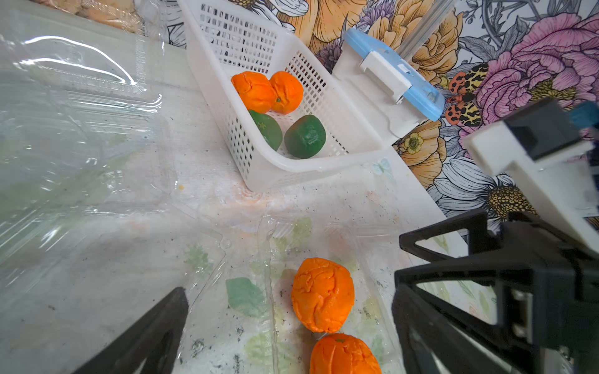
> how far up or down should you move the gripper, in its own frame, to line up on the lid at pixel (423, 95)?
For the arm to point straight at the lid at pixel (423, 95), its up/down shift in the gripper's frame is 0.047 meters up.
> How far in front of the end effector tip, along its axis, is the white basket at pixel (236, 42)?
Along where the gripper points, the separation between its tips and the white basket at pixel (236, 42) is 0.395 meters.
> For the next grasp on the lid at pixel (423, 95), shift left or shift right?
The lateral correction needed for the lid at pixel (423, 95) is to the right.
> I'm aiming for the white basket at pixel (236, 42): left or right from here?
For alignment with the white basket at pixel (236, 42), the direction of travel is left.
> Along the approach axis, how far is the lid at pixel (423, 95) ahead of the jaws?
Only counting the approach direction, the lid at pixel (423, 95) is forward of the fingertip plane by 0.330 meters.
